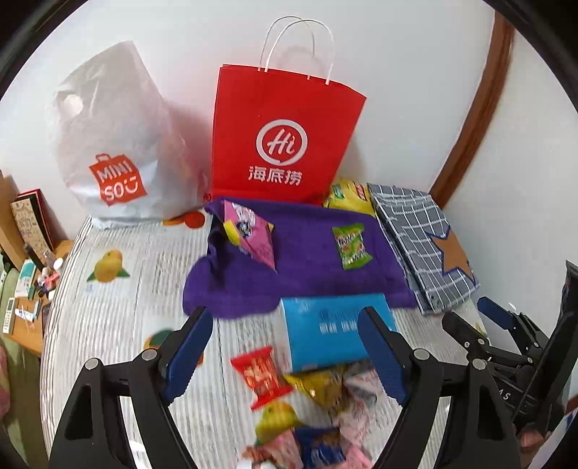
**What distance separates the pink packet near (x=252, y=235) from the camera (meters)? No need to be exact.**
About 0.32 meters.

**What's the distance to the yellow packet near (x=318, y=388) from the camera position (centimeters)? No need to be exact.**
About 21 centimeters.

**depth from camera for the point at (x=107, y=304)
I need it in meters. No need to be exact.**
About 0.24 meters.

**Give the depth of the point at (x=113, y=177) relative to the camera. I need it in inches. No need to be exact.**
About 10 inches.

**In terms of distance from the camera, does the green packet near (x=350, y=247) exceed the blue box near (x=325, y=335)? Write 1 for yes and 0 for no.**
1

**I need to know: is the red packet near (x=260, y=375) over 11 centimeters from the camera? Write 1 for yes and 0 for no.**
1

